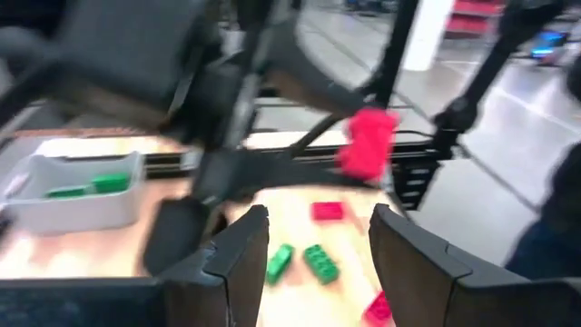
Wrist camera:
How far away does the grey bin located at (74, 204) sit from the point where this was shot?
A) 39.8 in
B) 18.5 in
B)
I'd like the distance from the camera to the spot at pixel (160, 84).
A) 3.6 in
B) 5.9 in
A)
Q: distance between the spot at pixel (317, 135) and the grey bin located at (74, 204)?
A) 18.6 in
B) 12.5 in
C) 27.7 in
A)
